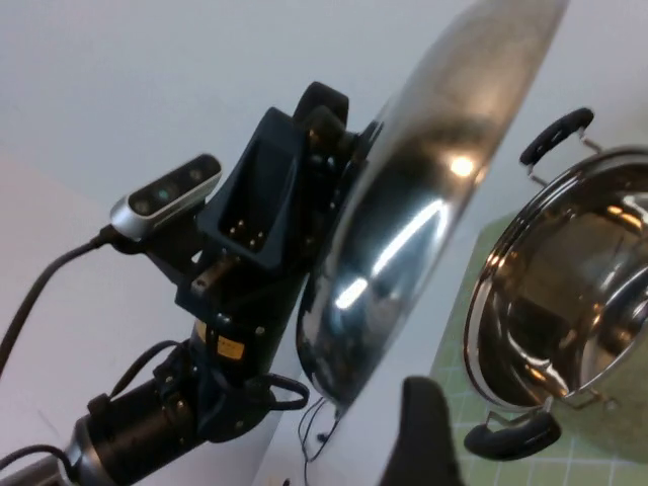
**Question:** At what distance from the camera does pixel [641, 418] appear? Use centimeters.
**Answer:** 41.1 cm

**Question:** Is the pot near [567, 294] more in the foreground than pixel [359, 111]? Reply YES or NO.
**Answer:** YES

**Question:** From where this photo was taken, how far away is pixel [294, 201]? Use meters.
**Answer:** 0.289 m

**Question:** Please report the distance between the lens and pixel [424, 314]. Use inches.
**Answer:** 34.9 in

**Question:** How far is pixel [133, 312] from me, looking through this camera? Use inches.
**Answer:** 44.3 in

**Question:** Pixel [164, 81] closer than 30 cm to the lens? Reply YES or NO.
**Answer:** NO

